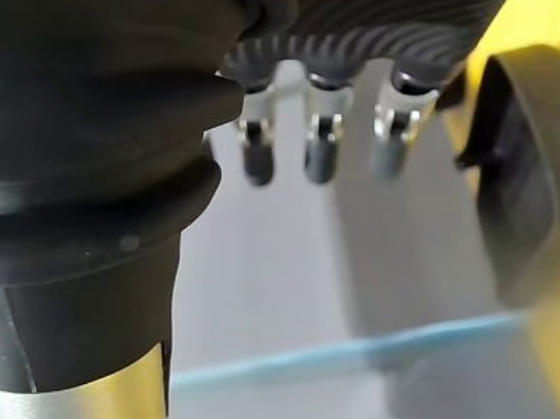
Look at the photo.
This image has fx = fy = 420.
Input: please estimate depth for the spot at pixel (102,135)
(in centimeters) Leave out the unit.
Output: 5.1
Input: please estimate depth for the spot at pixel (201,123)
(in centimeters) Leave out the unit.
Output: 6.3
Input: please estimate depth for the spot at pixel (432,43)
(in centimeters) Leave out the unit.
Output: 10.3
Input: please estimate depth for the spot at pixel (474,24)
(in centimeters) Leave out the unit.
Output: 9.7
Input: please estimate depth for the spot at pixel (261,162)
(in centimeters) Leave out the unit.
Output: 18.7
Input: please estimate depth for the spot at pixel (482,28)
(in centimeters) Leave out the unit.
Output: 10.0
